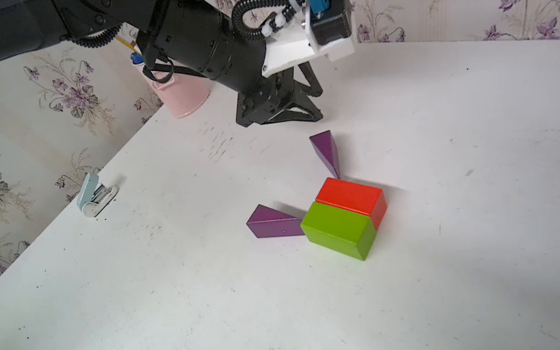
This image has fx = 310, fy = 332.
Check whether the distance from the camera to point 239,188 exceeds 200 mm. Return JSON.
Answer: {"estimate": true}
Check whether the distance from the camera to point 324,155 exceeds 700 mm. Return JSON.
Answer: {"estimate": false}
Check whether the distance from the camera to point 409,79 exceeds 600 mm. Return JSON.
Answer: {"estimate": false}
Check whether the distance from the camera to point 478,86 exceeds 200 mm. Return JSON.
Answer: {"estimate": true}
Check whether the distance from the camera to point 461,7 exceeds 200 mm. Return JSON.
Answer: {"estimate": true}
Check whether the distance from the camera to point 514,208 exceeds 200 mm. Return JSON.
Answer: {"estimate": true}
